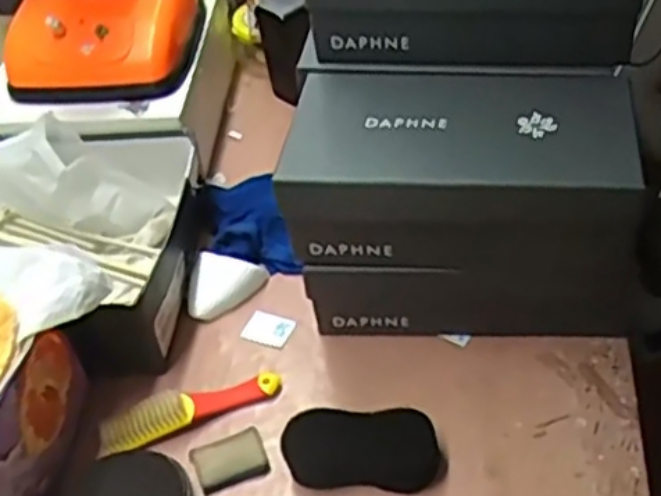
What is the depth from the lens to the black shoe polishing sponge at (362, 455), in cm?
71.4
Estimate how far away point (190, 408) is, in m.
0.730
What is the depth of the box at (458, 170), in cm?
75.6
